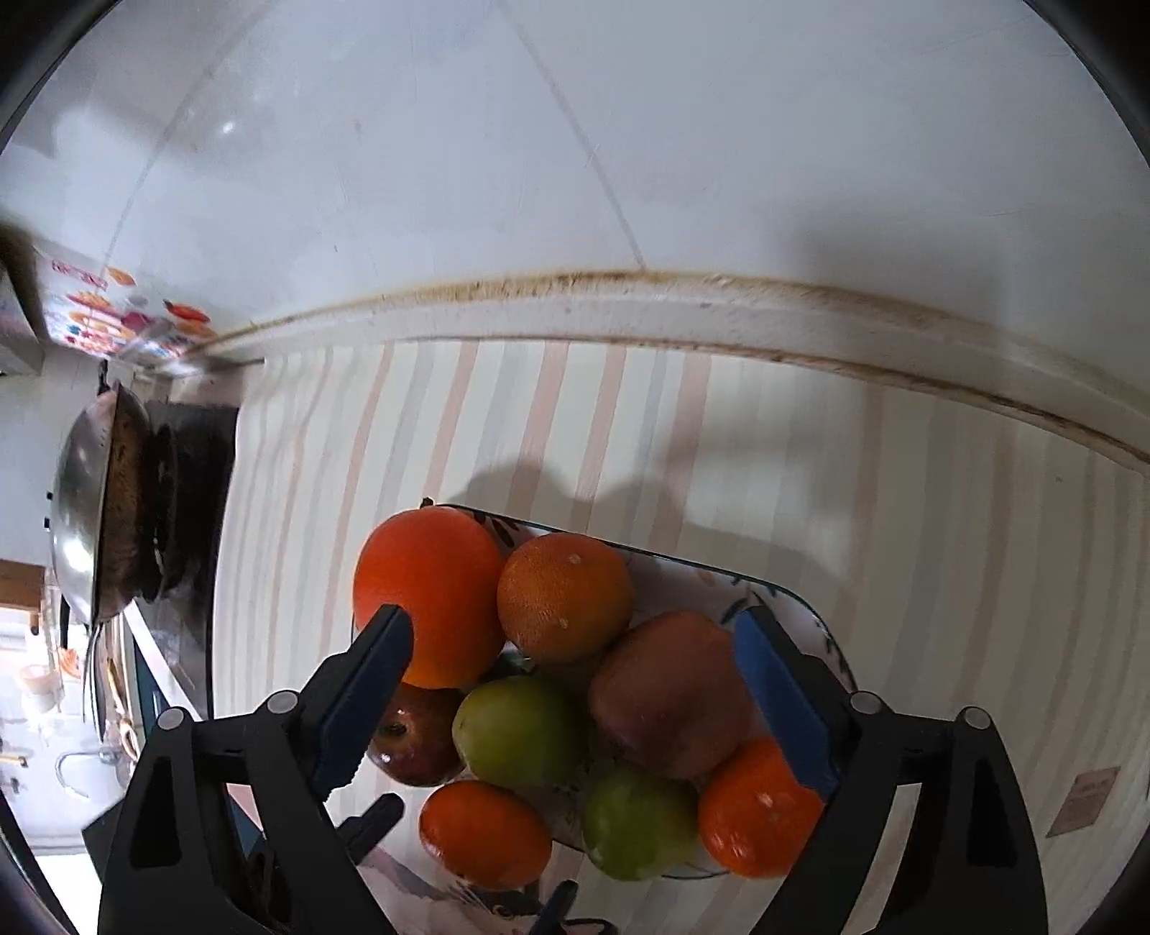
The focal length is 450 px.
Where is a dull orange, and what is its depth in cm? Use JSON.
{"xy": [565, 594], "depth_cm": 15.6}
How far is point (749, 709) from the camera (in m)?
0.14
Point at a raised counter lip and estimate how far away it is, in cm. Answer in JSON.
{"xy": [647, 317], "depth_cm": 20.6}
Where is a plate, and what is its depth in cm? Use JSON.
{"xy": [801, 609], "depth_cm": 15.8}
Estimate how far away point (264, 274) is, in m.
0.23
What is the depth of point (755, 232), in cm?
13.8
